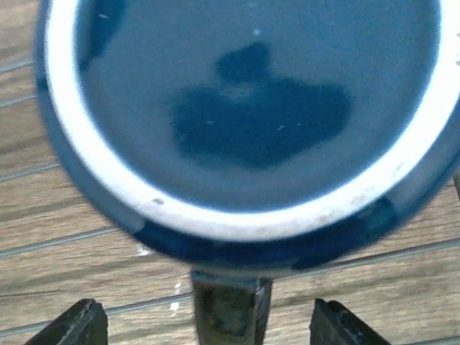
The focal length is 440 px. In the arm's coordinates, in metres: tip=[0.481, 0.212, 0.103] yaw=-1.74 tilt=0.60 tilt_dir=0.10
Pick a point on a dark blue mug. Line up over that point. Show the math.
Dark blue mug: at (260, 59)
Spot straight below the gripper: (209, 326)
Error right in the image ~ 0.014 m
Error up in the image ~ 0.050 m
Image right, in the arm's axes = (cos(yaw), sin(yaw)) = (cos(-1.74), sin(-1.74)) = (-0.168, -0.986)
Image up, in the arm's axes = (-sin(yaw), cos(yaw)) = (0.986, -0.168)
Move = error right * image right + error up * image up = 0.014 * (-0.168, -0.986) + 0.050 * (0.986, -0.168) = (0.047, -0.022) m
New position = tip + move = (0.481, 0.212) + (0.047, -0.022) = (0.528, 0.190) m
Distance to move = sqrt(0.047**2 + (-0.022)**2) = 0.052 m
Lined up already (within 0.02 m)? 0.052 >= 0.02, so no
